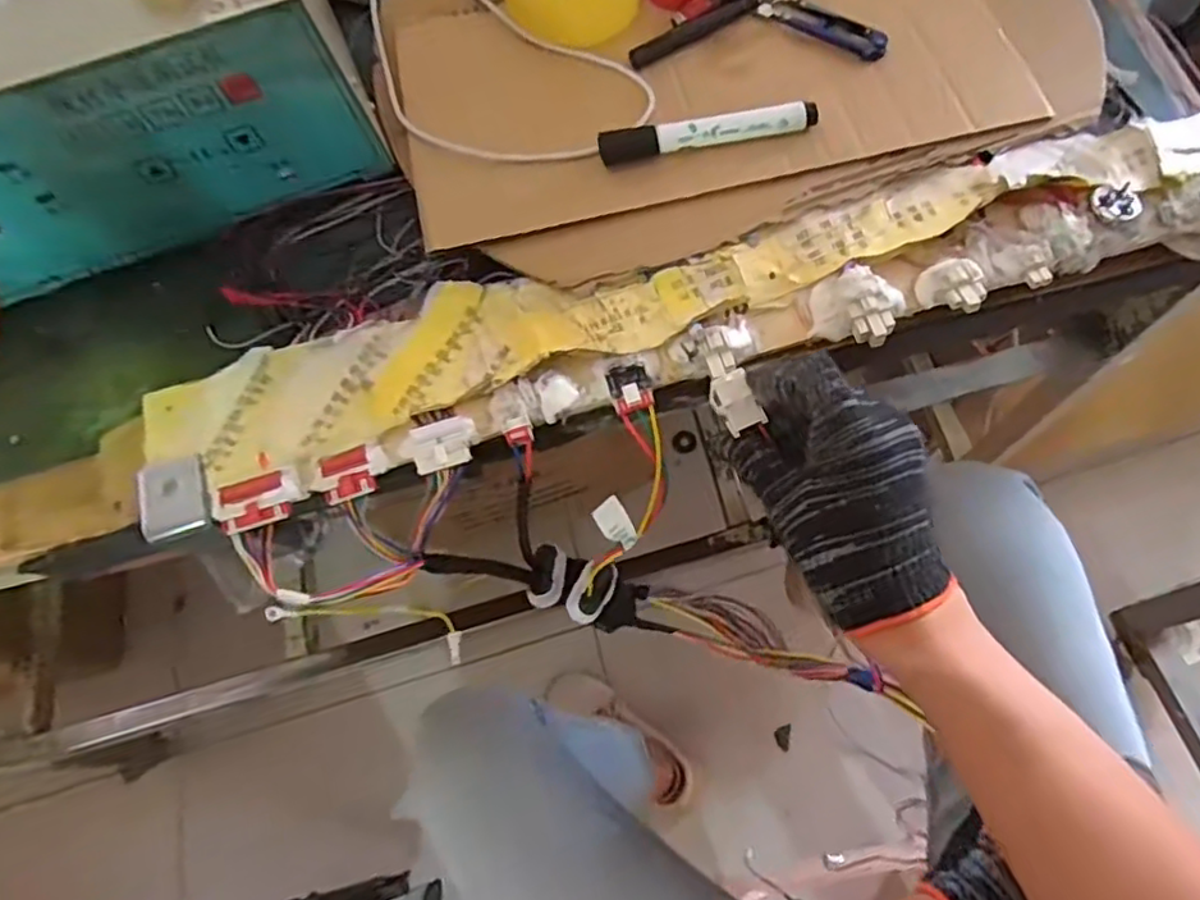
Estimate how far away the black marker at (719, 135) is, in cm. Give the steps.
Edge pixels: (598, 152), (817, 110)
Physical size across the view: about 13.3 cm
Size in the image = sqrt((817 - 598)^2 + (152 - 110)^2) = 223 px
Focal length: about 730 px
Distance = focal length * physical size / size in the image = 730 * 13.3 / 223 = 43.5 cm
